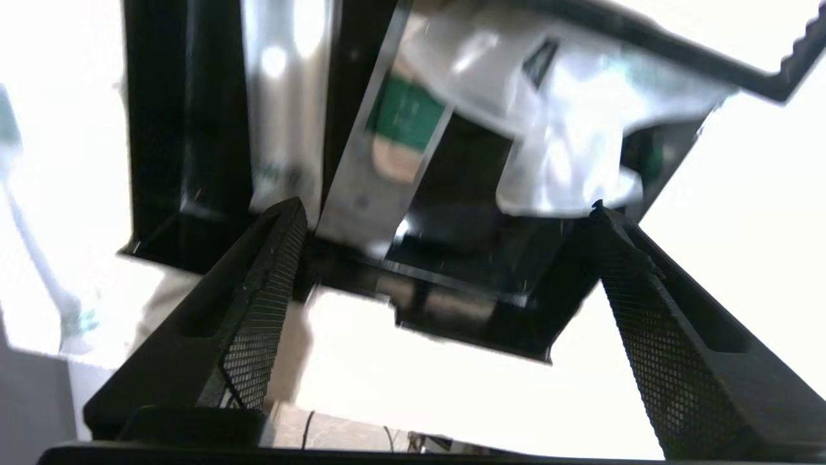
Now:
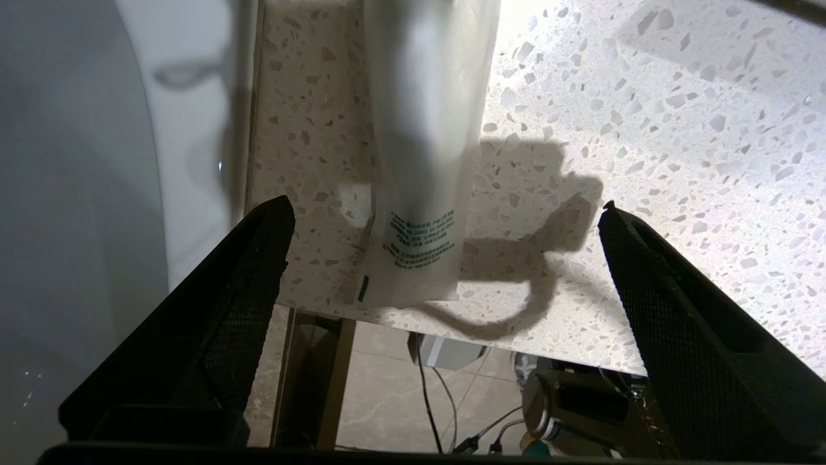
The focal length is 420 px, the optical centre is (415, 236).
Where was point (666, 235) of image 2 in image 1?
hidden
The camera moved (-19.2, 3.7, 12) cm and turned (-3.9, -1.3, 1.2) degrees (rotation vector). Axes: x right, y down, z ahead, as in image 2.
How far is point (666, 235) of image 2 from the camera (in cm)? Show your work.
Match in image 1: hidden, so can't triangulate
Estimated depth ≈ 14.4 cm
